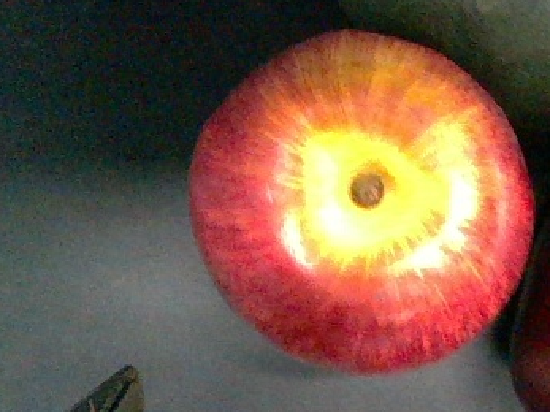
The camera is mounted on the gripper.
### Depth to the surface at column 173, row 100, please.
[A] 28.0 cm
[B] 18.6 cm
[B] 18.6 cm

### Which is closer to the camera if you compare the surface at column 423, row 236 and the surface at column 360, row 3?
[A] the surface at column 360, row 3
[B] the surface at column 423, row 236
[B] the surface at column 423, row 236

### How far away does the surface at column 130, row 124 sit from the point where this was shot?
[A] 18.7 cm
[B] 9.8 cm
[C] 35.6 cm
[A] 18.7 cm

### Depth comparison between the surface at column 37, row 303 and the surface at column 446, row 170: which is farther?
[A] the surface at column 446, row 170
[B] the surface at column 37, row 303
[B] the surface at column 37, row 303

